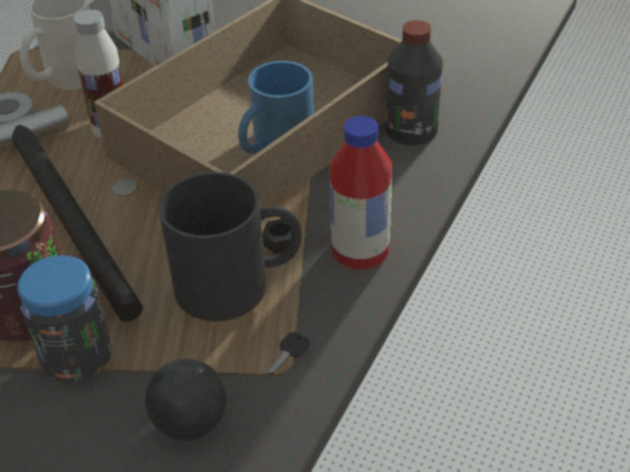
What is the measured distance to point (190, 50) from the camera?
1097 millimetres

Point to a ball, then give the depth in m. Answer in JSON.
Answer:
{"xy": [185, 399], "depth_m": 0.758}

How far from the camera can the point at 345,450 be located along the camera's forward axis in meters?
1.854

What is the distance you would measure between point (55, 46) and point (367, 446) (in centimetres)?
104.2

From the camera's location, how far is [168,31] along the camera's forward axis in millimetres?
1126

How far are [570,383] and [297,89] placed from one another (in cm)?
113.6

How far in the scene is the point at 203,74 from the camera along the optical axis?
1.132m

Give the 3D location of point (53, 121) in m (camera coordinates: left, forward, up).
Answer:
(0.297, 1.096, 0.130)

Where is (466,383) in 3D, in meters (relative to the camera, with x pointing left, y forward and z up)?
(-0.307, 1.964, -0.299)

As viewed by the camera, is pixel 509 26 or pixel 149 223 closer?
pixel 149 223

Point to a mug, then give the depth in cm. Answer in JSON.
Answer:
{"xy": [222, 260], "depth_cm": 84.1}

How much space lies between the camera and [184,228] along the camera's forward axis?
911 millimetres

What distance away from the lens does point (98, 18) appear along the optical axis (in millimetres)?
1016

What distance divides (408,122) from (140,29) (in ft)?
1.200

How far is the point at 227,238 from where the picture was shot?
0.827 meters

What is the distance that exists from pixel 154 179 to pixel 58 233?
115mm

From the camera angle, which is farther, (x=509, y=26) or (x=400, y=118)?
(x=509, y=26)

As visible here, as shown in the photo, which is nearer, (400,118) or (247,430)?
(247,430)

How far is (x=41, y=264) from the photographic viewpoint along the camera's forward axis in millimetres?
810
